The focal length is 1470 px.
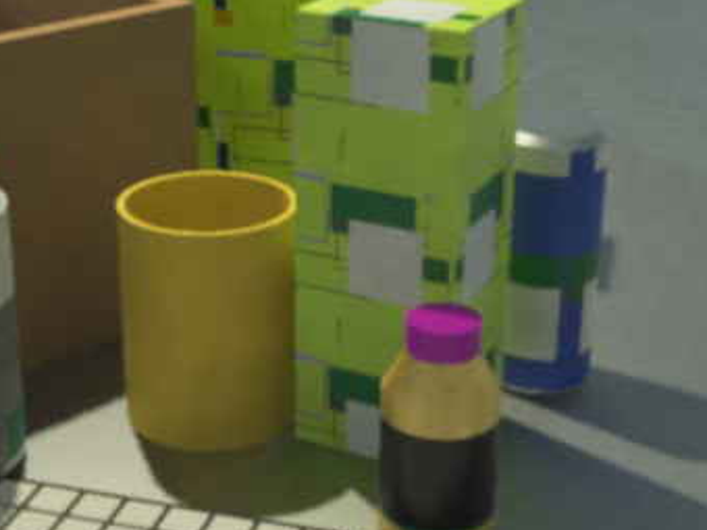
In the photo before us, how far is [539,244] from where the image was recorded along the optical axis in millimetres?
693

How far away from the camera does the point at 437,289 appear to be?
0.62 metres

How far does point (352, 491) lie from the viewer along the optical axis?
25.37 inches

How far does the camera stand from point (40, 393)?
2.373ft

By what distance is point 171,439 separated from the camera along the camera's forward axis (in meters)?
0.68

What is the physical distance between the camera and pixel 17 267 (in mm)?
723
